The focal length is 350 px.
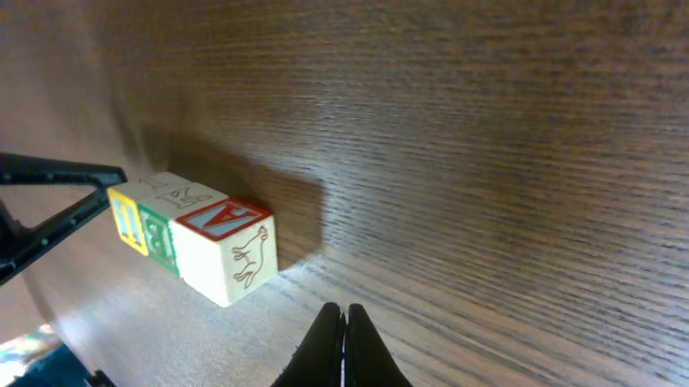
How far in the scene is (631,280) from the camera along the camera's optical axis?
79mm

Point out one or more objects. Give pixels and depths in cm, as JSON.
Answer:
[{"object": "tan block", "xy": [233, 253], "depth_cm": 13.5}]

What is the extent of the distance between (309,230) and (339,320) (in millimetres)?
58

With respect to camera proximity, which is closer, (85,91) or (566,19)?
(566,19)

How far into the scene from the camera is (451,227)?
10.1cm

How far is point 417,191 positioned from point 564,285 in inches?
1.76

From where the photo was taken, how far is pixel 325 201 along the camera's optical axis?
0.422ft

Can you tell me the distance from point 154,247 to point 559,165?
0.161 m

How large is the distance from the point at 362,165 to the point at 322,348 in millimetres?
62

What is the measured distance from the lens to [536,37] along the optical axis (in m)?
0.075

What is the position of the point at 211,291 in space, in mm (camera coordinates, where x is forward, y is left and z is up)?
(142, 53, -41)

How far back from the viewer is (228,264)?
134 millimetres

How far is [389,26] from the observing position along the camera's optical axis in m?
0.094

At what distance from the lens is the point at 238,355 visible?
214 millimetres

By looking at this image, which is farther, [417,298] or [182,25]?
[182,25]

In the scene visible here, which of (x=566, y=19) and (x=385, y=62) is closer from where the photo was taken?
(x=566, y=19)

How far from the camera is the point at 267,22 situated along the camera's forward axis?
0.119m

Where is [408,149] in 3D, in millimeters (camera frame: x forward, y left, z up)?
(102, -20, 12)
